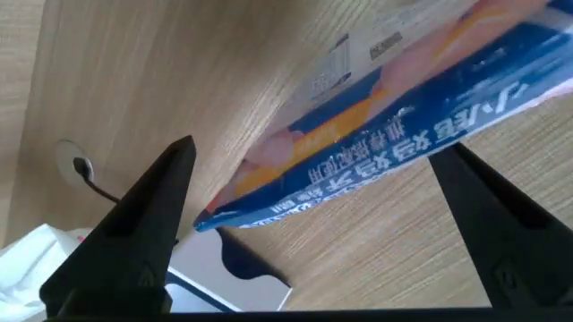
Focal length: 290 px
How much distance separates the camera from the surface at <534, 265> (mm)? 71
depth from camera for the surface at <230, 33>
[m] 0.213
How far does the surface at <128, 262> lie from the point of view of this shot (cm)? 7.1
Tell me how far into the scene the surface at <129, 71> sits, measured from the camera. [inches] 10.2
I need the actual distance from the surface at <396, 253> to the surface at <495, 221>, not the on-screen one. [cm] 14.5
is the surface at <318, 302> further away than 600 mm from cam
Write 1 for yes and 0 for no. 0
